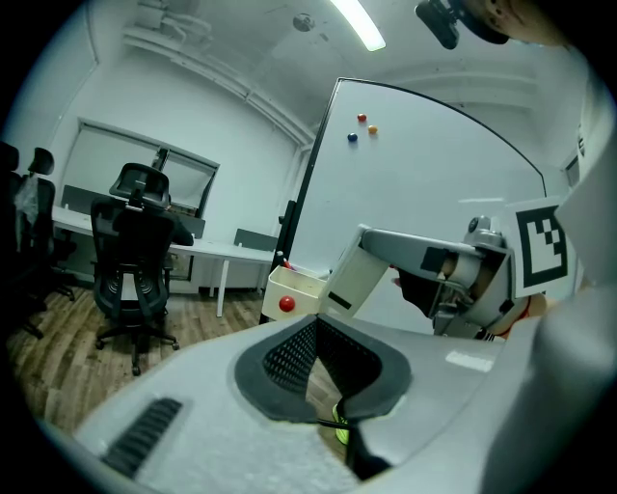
Measured from the camera, the spot at x=241, y=282 is 2.20 m away.
Comparing how far the spot at x=332, y=156 and the spot at x=230, y=187 are from the camera, the nearer is the spot at x=332, y=156.
The spot at x=354, y=273 has a depth from the camera of 0.16 m.
